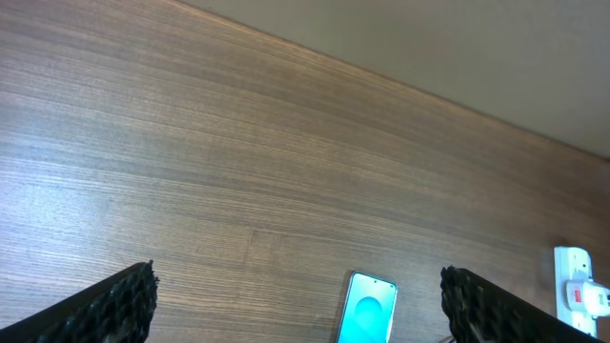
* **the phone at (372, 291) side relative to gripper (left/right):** right
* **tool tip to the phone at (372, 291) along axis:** 231 millimetres
